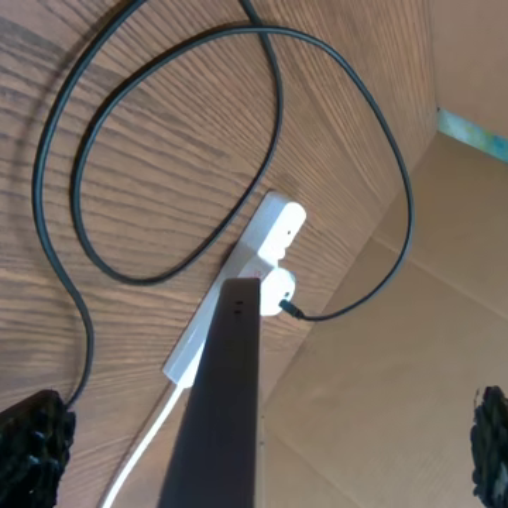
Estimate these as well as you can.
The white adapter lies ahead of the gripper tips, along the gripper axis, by 31.0 centimetres.
